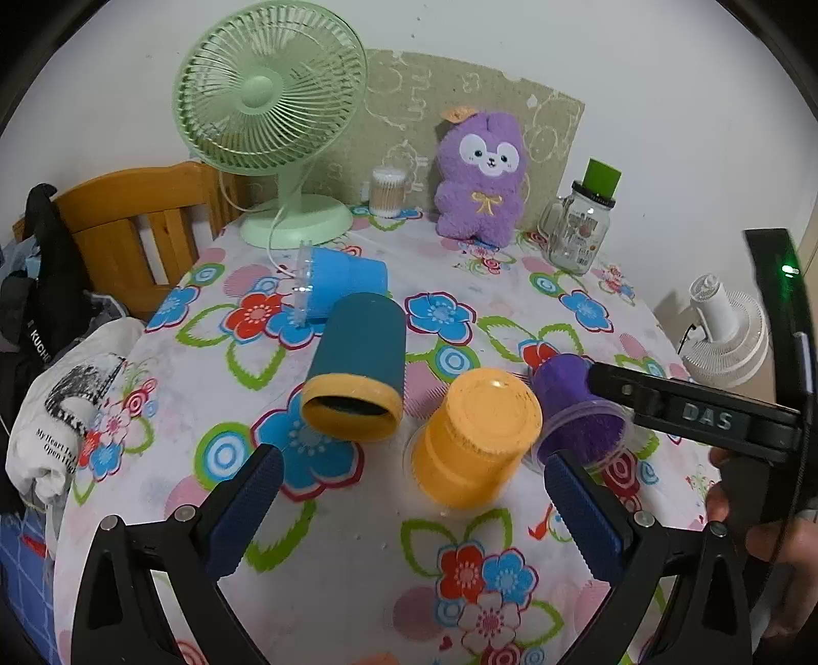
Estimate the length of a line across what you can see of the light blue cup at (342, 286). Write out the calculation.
Actual size ≈ 7.8 cm
Edge pixels: (296, 284), (387, 288)
Apparent size = √((387 − 296)² + (288 − 284)²) = 91 px
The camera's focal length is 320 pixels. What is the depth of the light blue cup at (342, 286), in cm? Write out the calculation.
Distance from the camera = focal length × actual size ÷ apparent size = 320 × 7.8 ÷ 91 = 27.4 cm
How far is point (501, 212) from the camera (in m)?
0.41
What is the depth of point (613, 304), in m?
0.41
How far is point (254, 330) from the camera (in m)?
0.27
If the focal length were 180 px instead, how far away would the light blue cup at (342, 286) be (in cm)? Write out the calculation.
Distance from the camera = focal length × actual size ÷ apparent size = 180 × 7.8 ÷ 91 = 15.4 cm
